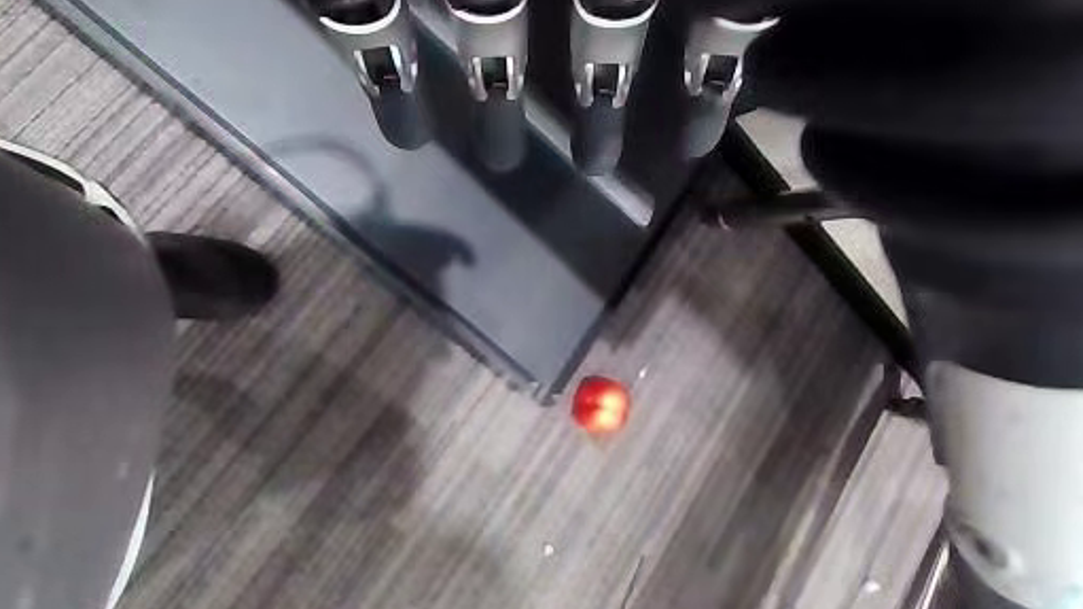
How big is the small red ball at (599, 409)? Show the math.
Actual size ≈ 6.1 cm
Edge pixels: (599, 376), (599, 436)
Size in pixels = 436 - 376 = 60 px
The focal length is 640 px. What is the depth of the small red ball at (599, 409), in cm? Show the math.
Distance from the camera = focal length × actual size / size in pixels = 640 × 6.1 / 60 = 65.1 cm
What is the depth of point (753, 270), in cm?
80.1
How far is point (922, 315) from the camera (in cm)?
8.9
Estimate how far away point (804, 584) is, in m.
0.84
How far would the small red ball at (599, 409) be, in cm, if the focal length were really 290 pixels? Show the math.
Distance from the camera = focal length × actual size / size in pixels = 290 × 6.1 / 60 = 29.5 cm
